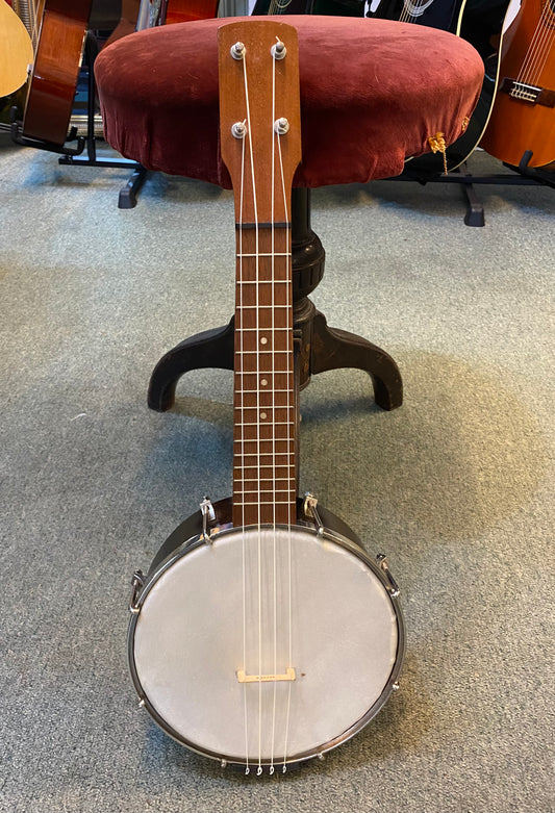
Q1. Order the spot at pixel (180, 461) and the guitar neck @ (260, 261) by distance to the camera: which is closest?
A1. The guitar neck @ (260, 261) is the nearer one.

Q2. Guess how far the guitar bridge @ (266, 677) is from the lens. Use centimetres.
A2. 71.7 centimetres or so.

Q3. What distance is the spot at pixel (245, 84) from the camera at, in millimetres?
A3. About 691 millimetres.

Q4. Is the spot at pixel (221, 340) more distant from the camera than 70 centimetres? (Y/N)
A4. Y

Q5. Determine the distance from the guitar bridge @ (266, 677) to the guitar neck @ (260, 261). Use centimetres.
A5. I get 29.8 centimetres.

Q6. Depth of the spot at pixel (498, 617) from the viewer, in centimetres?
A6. It's about 87.7 centimetres away.

